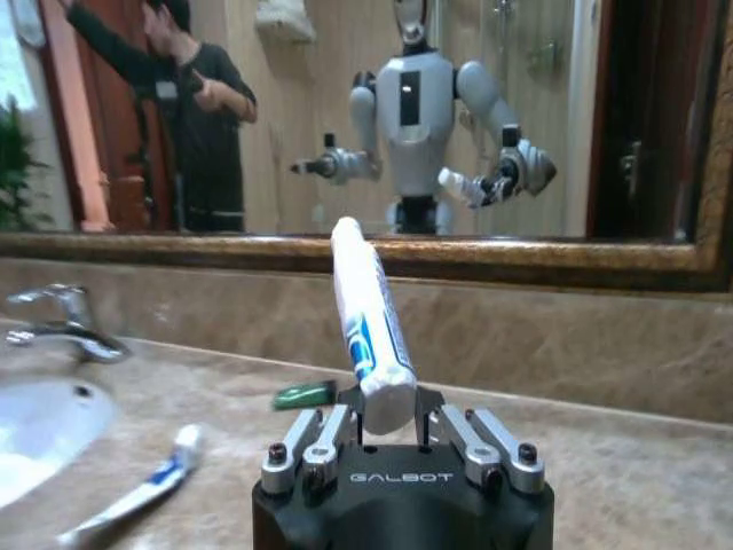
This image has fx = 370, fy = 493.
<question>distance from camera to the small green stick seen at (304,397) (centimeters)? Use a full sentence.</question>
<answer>The small green stick seen at (304,397) appears at a camera distance of 56.4 centimeters.</answer>
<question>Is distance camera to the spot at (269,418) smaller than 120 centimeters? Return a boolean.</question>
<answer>True</answer>
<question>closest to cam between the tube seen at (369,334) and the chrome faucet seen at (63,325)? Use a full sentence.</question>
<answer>The nearer to the camera, of the tube seen at (369,334) and the chrome faucet seen at (63,325), is the tube.</answer>
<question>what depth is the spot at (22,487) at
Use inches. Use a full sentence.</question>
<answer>The spot at (22,487) has a depth from the camera of 18.8 inches.</answer>
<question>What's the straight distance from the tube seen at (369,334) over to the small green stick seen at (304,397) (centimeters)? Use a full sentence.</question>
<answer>The direct distance between the tube seen at (369,334) and the small green stick seen at (304,397) works out to 37.6 centimeters.</answer>
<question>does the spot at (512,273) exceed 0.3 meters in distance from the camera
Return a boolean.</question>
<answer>True</answer>
